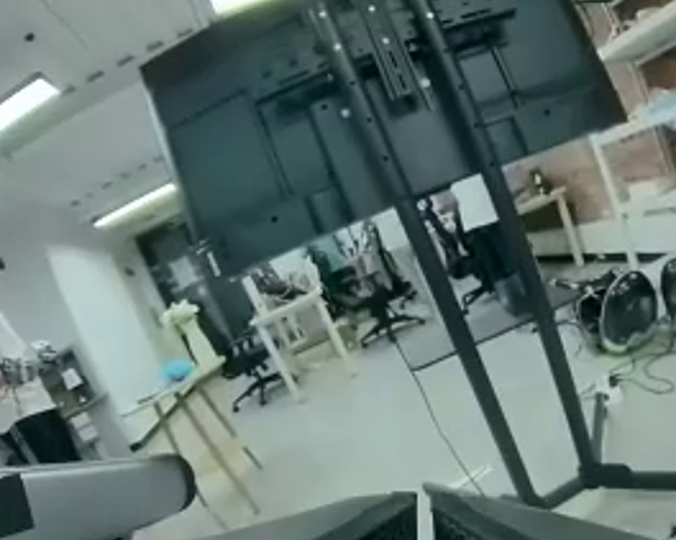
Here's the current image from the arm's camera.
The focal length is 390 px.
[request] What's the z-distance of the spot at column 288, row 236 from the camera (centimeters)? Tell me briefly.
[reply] That's 96.8 cm.
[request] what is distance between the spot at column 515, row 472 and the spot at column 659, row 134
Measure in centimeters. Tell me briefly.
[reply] About 243.9 cm apart.
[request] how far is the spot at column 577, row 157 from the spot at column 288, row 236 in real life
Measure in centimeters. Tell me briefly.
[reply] ~304.5 cm
